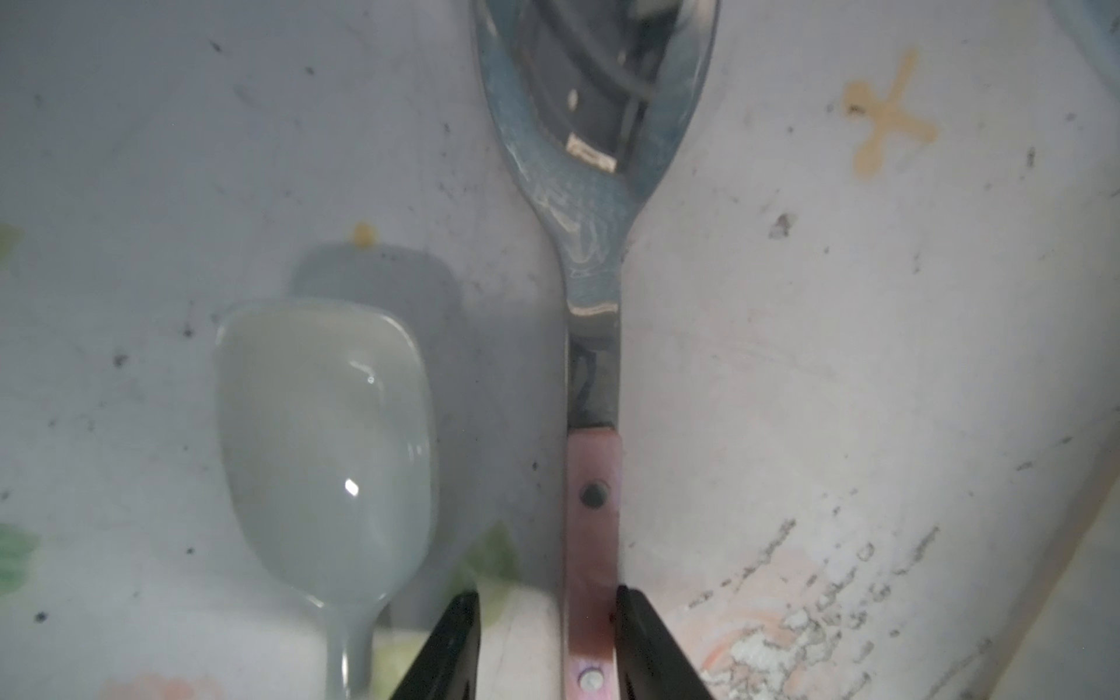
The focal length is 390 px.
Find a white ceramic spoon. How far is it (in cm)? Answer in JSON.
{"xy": [324, 399], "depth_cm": 6.9}
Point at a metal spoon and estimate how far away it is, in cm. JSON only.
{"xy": [585, 188], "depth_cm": 7.6}
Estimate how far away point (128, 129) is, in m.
0.070
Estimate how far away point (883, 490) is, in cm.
10.4
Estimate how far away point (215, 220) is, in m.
0.074
